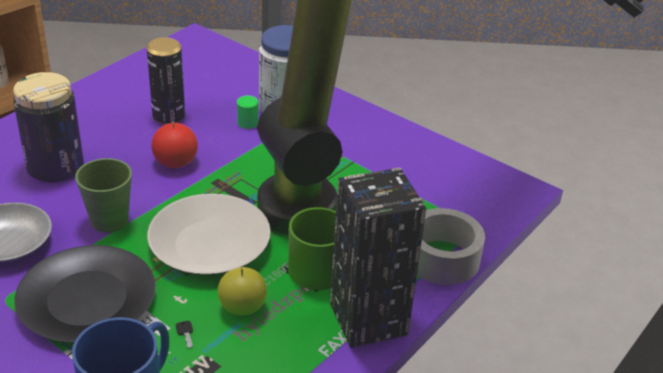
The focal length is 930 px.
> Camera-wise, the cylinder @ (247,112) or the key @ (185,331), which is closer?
the key
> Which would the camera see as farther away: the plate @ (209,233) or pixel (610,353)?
pixel (610,353)
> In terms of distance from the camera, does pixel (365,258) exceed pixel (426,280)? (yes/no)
no
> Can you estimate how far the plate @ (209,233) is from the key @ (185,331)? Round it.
0.2 meters
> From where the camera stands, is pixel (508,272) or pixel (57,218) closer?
pixel (57,218)
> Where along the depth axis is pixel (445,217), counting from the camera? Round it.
1.3 meters
